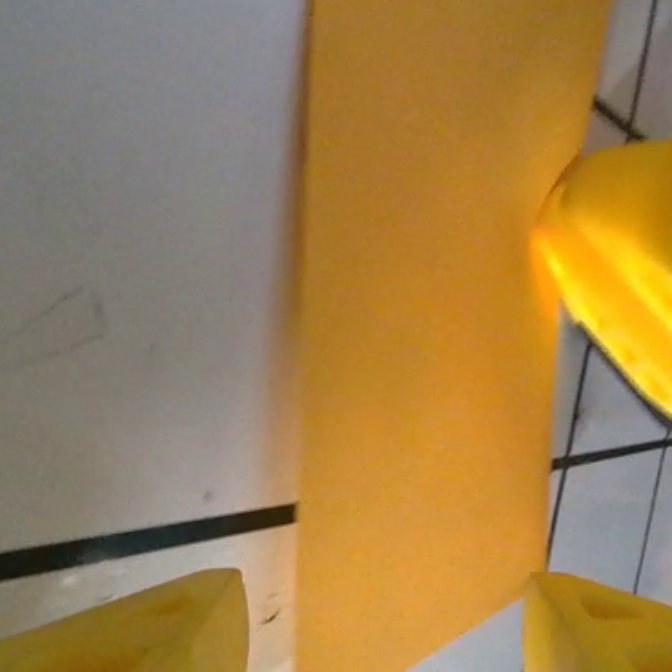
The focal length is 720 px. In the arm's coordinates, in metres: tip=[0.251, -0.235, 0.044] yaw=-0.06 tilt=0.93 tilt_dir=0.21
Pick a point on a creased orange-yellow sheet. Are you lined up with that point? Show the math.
Creased orange-yellow sheet: at (461, 11)
Going straight down, the gripper lands at: (213, 526)
Offset right in the image ≈ 0.063 m
Offset up in the image ≈ 0.085 m
Image right, in the arm's axes = (cos(yaw), sin(yaw)) = (cos(-0.06), sin(-0.06)) = (0.998, -0.060)
Image up, in the arm's axes = (-sin(yaw), cos(yaw)) = (0.060, 0.998)
Move = offset right × image right + offset up × image up = 0.063 × (0.998, -0.060) + 0.085 × (0.060, 0.998) = (0.068, 0.081) m
Target = tip + move = (0.251, -0.235) + (0.068, 0.081) = (0.319, -0.154) m
Length of the move = √(0.068² + 0.081²) = 0.106 m
Lined up (within 0.02 m)? 0.106 ≥ 0.02, so no
